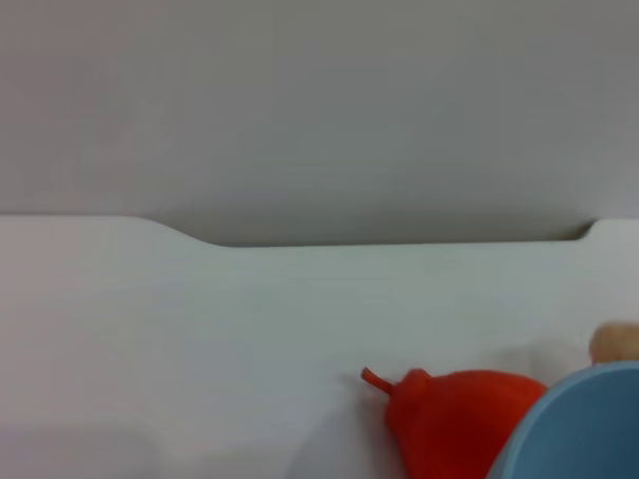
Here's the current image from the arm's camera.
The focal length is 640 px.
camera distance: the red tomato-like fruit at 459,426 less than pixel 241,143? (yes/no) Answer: Yes.
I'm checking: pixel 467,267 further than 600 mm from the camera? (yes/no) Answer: No.
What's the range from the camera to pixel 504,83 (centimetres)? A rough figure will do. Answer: 37 cm.
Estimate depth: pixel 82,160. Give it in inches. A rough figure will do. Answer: 13 in.
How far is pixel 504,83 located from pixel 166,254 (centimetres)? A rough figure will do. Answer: 21 cm.
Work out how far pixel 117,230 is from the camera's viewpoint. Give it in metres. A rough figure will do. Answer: 0.35 m.
